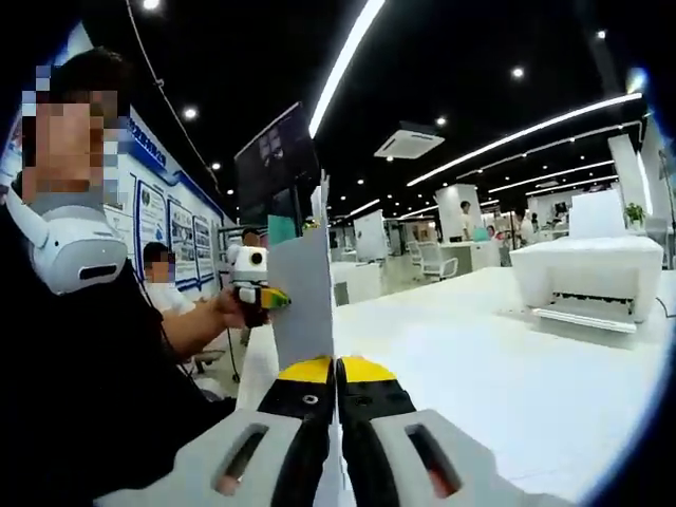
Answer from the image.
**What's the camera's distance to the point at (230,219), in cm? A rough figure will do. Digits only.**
525

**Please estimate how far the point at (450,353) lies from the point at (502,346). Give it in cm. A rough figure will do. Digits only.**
10

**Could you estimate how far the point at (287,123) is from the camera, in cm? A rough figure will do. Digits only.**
84

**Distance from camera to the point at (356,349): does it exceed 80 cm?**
no

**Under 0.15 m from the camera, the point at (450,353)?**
no

